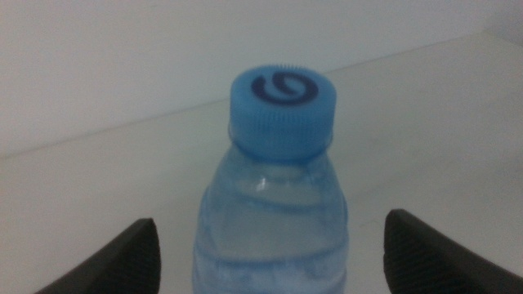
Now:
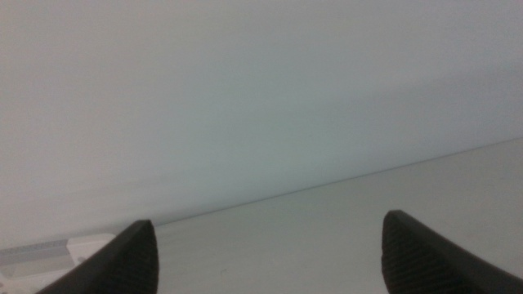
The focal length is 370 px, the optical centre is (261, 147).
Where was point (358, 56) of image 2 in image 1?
out of view
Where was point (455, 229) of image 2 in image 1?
[379, 144]
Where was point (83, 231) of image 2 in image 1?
out of view
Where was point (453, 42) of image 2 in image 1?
out of view
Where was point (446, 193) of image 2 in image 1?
[357, 104]
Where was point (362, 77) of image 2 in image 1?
out of view
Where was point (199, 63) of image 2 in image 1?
out of view
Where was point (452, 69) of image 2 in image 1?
out of view
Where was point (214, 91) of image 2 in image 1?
out of view
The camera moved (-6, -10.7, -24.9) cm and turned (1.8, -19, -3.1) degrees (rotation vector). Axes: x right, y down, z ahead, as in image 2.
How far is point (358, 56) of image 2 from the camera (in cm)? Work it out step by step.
Match in image 1: out of view, so can't triangulate
Depth by eye: about 57.5 cm
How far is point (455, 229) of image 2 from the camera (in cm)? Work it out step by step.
Match in image 1: (379, 144)
Lens distortion: small
Without the rotation = (379, 144) rotated by (-1.8, 19, 3.1) degrees = (536, 168)
Parallax in x = 536 - 455 = 81 px
Pixels from centre = 536 - 261 = 275 px
Depth = (focal length * move right - pixels from centre * move ahead) / parallax = (370 * (-6) - 275 * (-24.9)) / 81 = (-2220 - (-6847.5)) / 81 = 4627.5 / 81 = 57.1 cm
